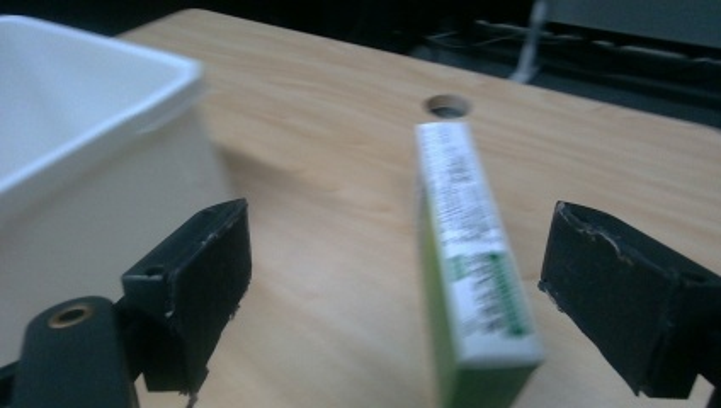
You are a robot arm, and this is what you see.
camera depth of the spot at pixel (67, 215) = 174 mm
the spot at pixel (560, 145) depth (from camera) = 341 mm
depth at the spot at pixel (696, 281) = 61 mm
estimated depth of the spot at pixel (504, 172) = 319 mm
